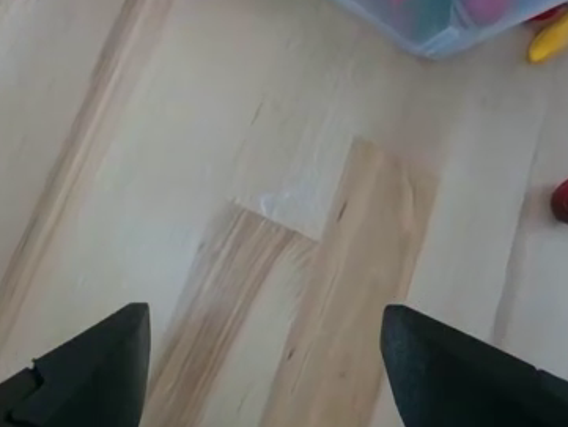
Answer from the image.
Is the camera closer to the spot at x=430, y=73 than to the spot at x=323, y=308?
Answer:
No.
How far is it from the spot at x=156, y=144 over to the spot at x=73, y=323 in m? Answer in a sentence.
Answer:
It's about 0.070 meters.
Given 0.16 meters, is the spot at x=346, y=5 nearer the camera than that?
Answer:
No.
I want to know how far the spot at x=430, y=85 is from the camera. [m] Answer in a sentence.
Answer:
Its depth is about 0.236 meters.
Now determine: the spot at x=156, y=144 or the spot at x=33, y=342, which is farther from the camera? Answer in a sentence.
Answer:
It would be the spot at x=156, y=144.
